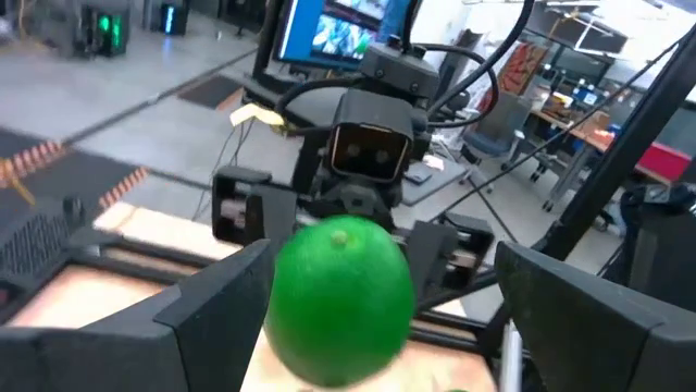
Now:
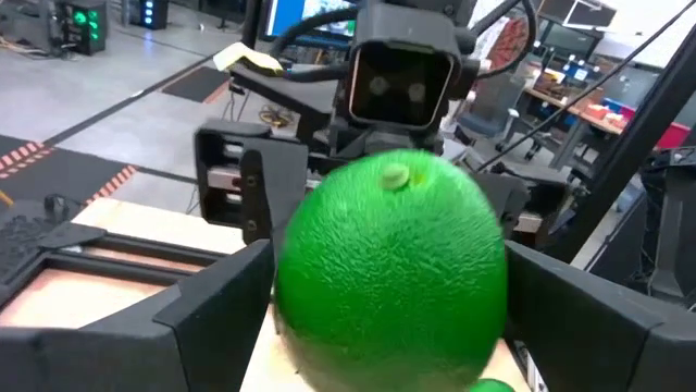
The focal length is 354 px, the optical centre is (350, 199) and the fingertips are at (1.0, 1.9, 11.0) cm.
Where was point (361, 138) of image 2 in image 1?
[338, 188]
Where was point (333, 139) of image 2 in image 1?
[318, 186]
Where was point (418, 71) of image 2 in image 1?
[383, 141]
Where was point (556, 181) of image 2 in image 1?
[483, 230]
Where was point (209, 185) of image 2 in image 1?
[221, 214]
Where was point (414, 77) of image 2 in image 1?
[380, 146]
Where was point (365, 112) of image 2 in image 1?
[344, 167]
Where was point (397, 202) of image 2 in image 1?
[338, 254]
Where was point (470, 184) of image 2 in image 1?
[385, 245]
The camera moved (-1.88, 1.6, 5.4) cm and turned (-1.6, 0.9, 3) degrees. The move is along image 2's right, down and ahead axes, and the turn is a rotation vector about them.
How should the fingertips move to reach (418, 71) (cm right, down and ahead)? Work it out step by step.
Same point in image 1: (383, 141)
Lens distortion: small
Without the rotation = (383, 141) rotated by (1.6, -0.9, -3) degrees = (374, 129)
Parallax in y = 129 − 71 = 58 px
Pixels from centre = 129 − 199 = -70 px
Depth = (focal length × move down − pixels from centre × move ahead) ÷ parallax = (354 × 1.6 − (-70) × 5.4) ÷ 58 = (566.4 − (-378)) ÷ 58 = 944.4 ÷ 58 = 16.3 cm
Right of the camera = (x − centre x) × depth ÷ focal length = (418 − 350) × 16.3 ÷ 354 = 3.1 cm
Down from the camera = (y − centre y) × depth ÷ focal length = (71 − 199) × 16.3 ÷ 354 = -5.9 cm
Offset = (right, down, depth) − fingertips = (3.1, -5.9, 16.3) − (1.0, 1.9, 11.0) = (2.1, -7.8, 5.3) cm
Between the fingers? no
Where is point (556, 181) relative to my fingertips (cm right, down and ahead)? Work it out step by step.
Same point in image 1: (483, 230)
Lens distortion: small
Without the rotation = (483, 230) rotated by (1.6, -0.9, -3) degrees = (478, 213)
Parallax in x = 478 − 556 = -78 px
Pixels from centre = 478 − 350 = 128 px
Depth = (focal length × move right − pixels from centre × move ahead) ÷ parallax = (354 × (-1.88) − 128 × 5.4) ÷ (-78) = (-665.52 − 691.2) ÷ (-78) = -1356.72 ÷ (-78) = 17.4 cm
Right of the camera = (x − centre x) × depth ÷ focal length = (556 − 350) × 17.4 ÷ 354 = 10.1 cm
Down from the camera = (y − centre y) × depth ÷ focal length = (181 − 199) × 17.4 ÷ 354 = -0.9 cm
Offset = (right, down, depth) − fingertips = (10.1, -0.9, 17.4) − (1.0, 1.9, 11.0) = (9.1, -2.8, 6.4) cm
Between the fingers? no
